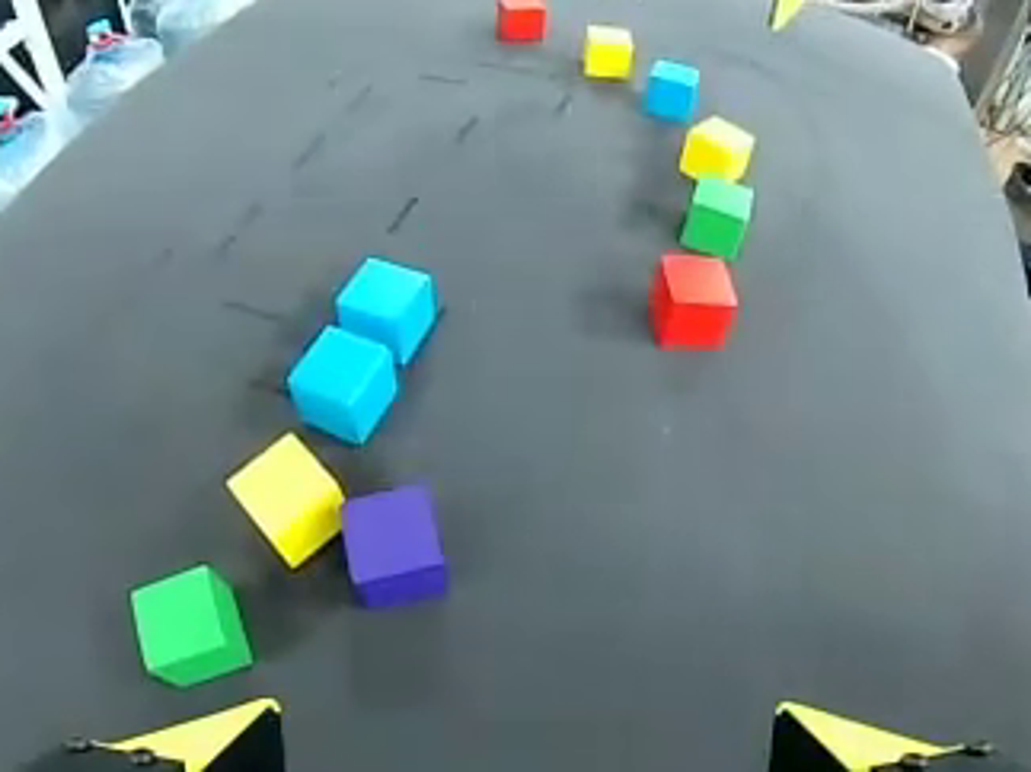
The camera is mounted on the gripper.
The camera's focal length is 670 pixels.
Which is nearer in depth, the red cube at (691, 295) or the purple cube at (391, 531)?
The purple cube
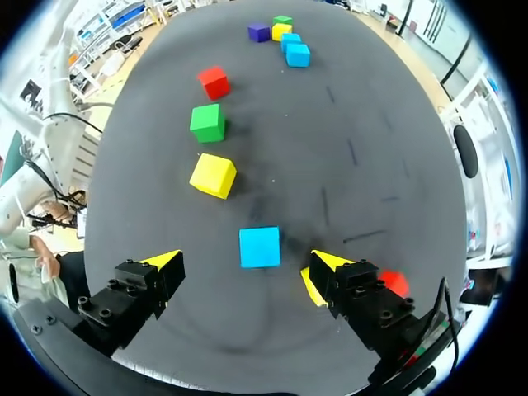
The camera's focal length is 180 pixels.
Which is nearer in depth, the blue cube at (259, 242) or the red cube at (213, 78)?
The blue cube
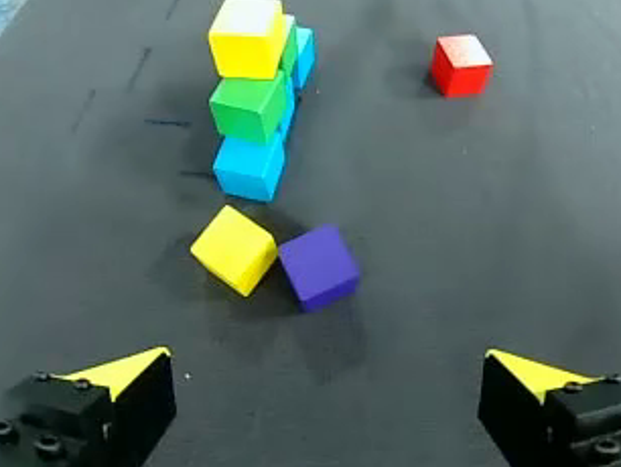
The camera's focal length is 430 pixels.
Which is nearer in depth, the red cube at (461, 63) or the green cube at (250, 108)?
The green cube
